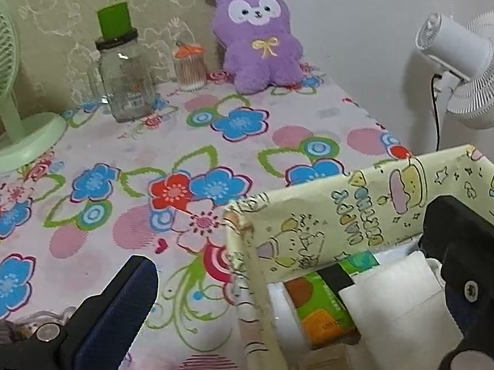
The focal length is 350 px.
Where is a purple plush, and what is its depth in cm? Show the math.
Location: (250, 24)
Edges: (224, 45), (290, 26)
Size in the image = √((290 − 224)² + (45 − 26)²) = 69 px
Physical size ≈ 11.6 cm
Depth = focal length × physical size ÷ size in the image = 350 × 11.6 ÷ 69 = 58.8 cm
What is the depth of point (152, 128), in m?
0.494
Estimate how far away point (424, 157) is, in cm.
24.1
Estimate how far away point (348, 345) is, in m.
0.198
